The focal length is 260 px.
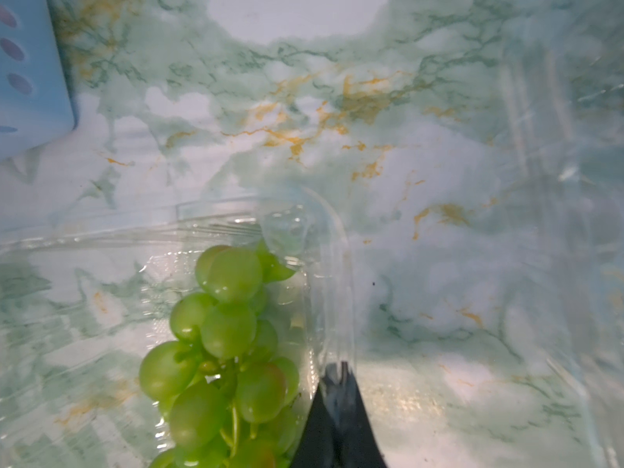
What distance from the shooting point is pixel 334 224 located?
12.1 cm

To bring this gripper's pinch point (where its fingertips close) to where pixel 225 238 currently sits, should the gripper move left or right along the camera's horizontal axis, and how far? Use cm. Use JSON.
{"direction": "left", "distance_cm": 5.0}

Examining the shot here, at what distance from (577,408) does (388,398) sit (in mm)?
75

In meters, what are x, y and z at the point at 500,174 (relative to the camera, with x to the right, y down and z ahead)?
(0.079, -0.023, 0.104)

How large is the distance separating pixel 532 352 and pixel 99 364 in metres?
0.22

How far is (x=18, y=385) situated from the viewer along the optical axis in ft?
0.55

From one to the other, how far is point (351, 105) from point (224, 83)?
0.06 metres

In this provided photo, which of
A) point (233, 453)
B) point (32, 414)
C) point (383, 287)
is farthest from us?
point (32, 414)

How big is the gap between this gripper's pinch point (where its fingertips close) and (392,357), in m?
0.04

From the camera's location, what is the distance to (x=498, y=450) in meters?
0.11

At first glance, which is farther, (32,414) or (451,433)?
(32,414)

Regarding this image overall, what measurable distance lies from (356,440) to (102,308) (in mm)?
154

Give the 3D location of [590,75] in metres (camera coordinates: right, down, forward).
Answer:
(0.111, -0.059, 0.095)

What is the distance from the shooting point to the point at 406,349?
115 mm

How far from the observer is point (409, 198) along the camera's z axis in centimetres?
11.3

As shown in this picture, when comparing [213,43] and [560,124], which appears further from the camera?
[213,43]

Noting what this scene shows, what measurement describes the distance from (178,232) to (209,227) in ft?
0.06

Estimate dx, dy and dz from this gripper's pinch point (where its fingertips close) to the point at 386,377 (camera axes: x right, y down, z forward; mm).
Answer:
(27, 12, 22)

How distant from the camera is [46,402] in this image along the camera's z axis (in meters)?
0.16

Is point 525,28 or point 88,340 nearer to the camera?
point 525,28

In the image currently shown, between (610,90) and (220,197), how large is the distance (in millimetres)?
171

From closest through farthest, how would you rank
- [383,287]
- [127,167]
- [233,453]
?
[233,453], [383,287], [127,167]

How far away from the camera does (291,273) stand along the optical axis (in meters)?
0.12

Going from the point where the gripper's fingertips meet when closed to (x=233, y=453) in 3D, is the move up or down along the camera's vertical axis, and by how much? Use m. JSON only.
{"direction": "down", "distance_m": 0.022}

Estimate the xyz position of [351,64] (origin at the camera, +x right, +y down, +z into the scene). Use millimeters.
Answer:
(18, -72, 116)

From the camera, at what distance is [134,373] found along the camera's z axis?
14.9 centimetres

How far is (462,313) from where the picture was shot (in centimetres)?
10.9
